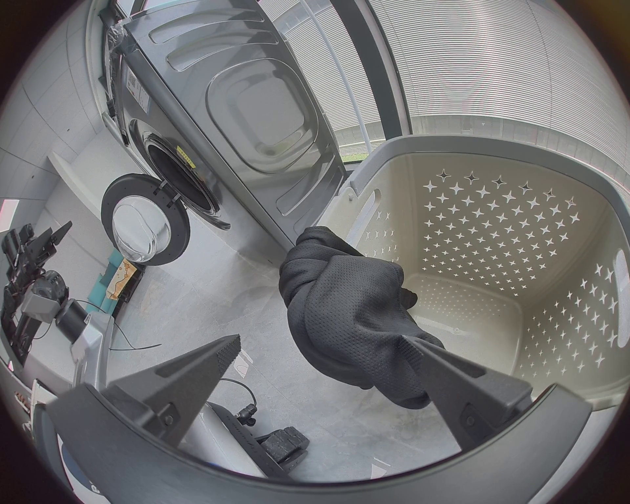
The Euclidean distance from the black garment at (351, 316) to the point at (378, 264) measures 1.9in.
The black garment at (351, 316) lies at roughly 3.5in from the camera.
The straight-line distance between the point at (248, 166) and the point at (346, 220) is 9.8in.
From the viewpoint of this photo, the basket at (458, 148) is 6.1in away.
The front-to-back separation from the point at (380, 250) back to the point at (163, 275) is 44.0in.
